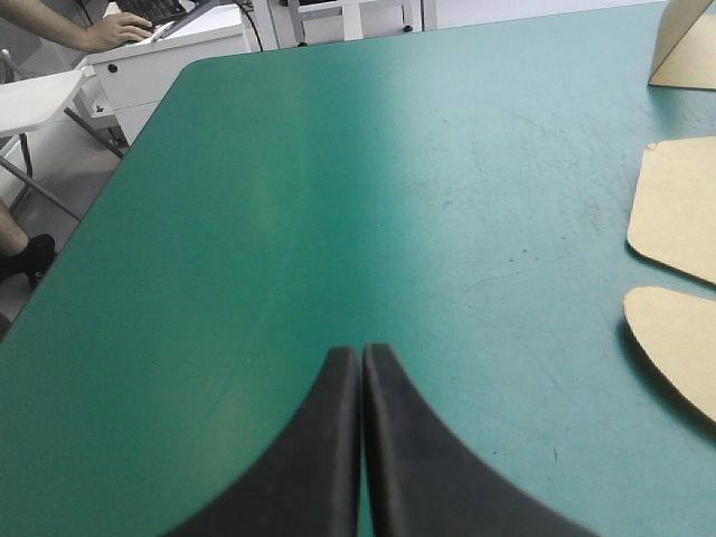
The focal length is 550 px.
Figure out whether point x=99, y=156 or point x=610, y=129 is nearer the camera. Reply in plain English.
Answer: Measured from the camera, the closer of point x=610, y=129 and point x=99, y=156 is point x=610, y=129.
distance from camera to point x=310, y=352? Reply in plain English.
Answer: The distance from the camera to point x=310, y=352 comes out to 0.349 meters.
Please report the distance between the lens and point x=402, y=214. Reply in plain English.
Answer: Seen from the camera, point x=402, y=214 lies at a depth of 0.439 meters.
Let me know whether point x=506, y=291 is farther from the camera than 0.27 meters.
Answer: yes
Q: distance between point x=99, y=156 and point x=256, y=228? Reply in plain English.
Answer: Measured in 3D, the distance from point x=99, y=156 to point x=256, y=228 is 2.070 meters.
